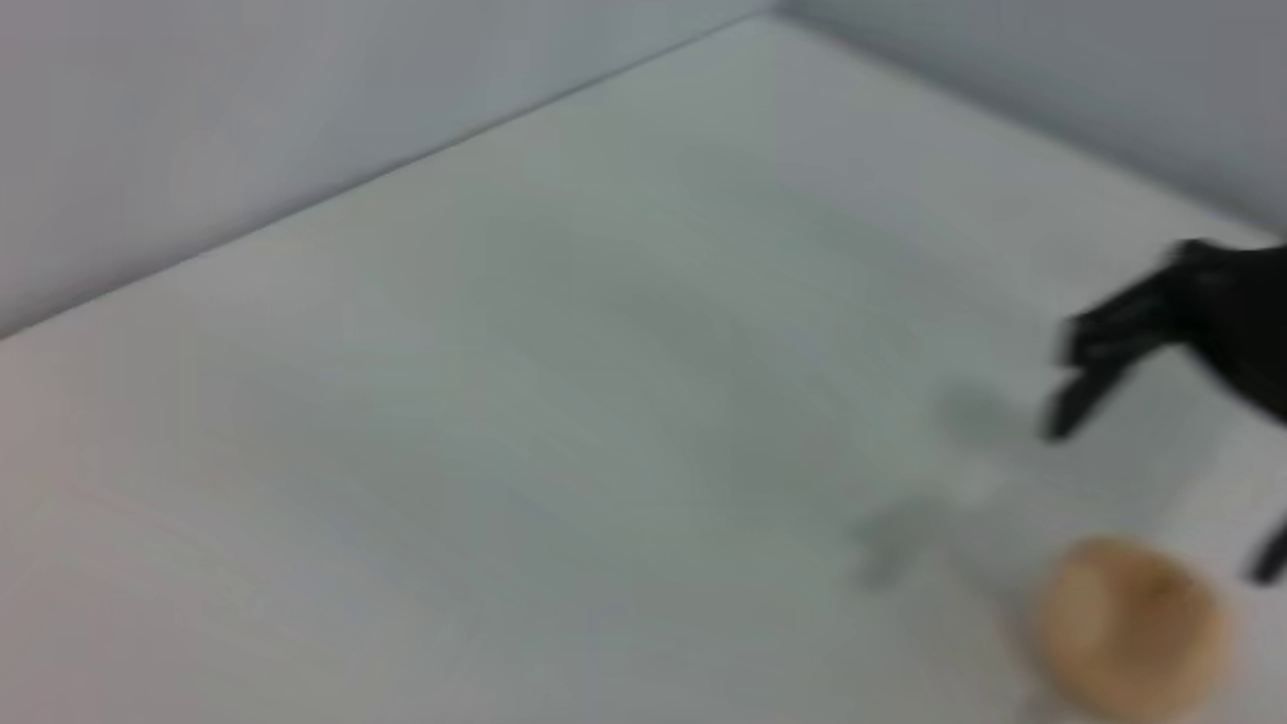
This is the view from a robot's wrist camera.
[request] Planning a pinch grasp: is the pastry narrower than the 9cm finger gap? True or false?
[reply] True.
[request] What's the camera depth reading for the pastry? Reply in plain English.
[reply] The range from the camera to the pastry is 47cm.
